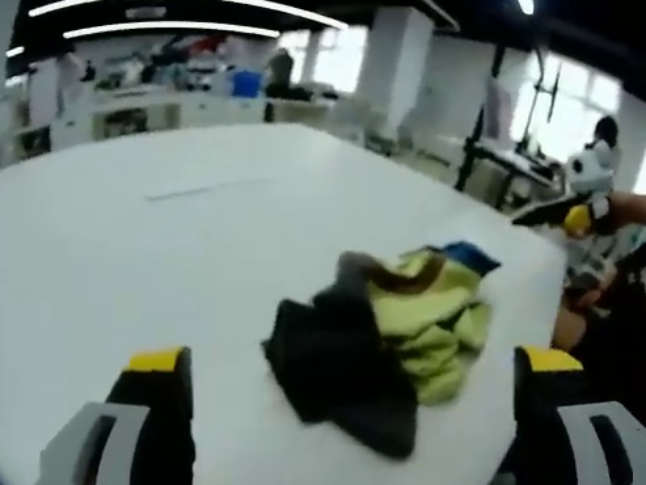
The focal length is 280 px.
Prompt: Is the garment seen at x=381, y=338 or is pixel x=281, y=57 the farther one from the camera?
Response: pixel x=281, y=57

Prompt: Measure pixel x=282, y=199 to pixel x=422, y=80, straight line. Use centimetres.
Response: 486.6 centimetres

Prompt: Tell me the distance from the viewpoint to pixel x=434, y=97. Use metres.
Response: 4.029 metres

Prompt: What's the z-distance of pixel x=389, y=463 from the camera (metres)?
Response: 0.149 metres

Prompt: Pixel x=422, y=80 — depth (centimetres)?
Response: 407.4 centimetres

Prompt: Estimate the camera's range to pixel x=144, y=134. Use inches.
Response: 31.5 inches

